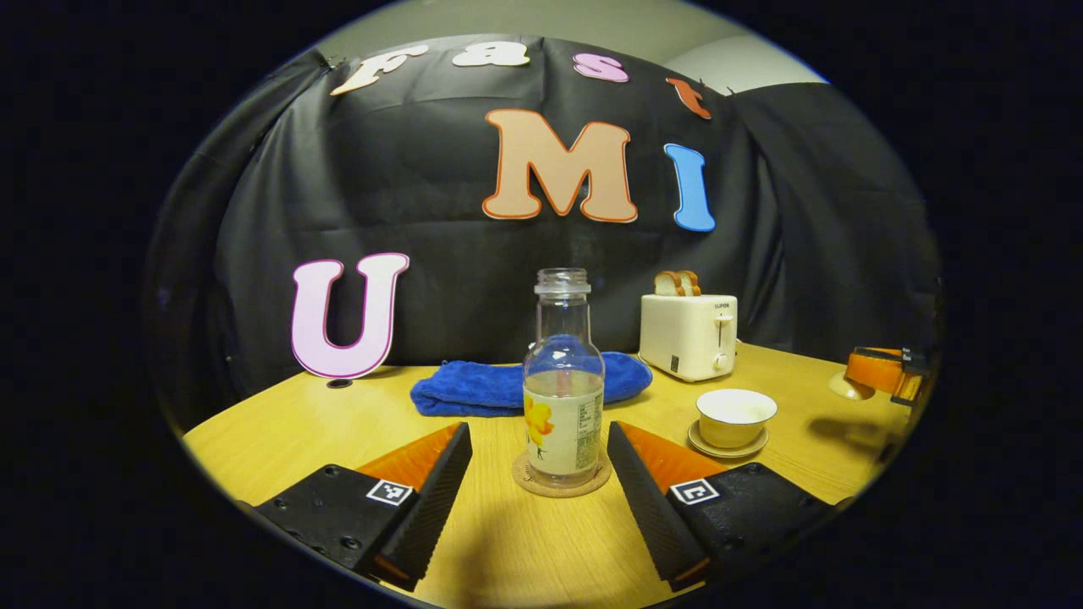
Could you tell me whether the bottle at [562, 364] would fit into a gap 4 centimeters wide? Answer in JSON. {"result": false}
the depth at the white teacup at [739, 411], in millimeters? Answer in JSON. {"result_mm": 200}
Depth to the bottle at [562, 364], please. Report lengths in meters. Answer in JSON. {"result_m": 0.168}
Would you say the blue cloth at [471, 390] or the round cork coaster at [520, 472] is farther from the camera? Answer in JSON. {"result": "blue cloth"}
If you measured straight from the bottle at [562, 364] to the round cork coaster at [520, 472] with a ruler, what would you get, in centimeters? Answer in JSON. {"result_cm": 13.4}
